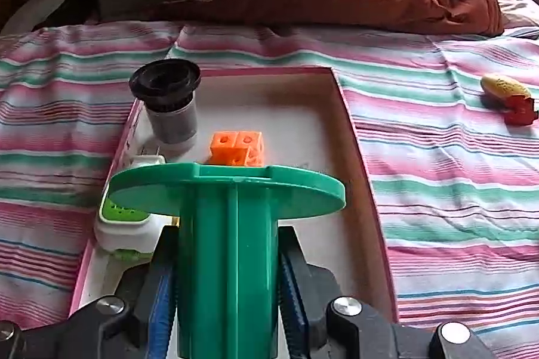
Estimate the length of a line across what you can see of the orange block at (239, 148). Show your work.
Actual span ~ 4.4 cm
Edges: (209, 148), (264, 148)
Span in pixels = 264 - 209 = 55 px
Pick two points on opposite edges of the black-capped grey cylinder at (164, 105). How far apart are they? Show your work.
Actual span ~ 7.5 cm
Edges: (164, 59), (164, 146)
Span in pixels = 146 - 59 = 87 px
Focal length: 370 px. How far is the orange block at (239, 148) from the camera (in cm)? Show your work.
Depth = focal length * actual span / span in pixels = 370 * 4.4 / 55 = 29.6 cm
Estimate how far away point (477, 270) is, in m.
0.210
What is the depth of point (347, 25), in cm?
47.4
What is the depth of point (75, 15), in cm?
102.5
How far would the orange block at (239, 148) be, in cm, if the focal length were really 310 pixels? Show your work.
Depth = focal length * actual span / span in pixels = 310 * 4.4 / 55 = 24.8 cm
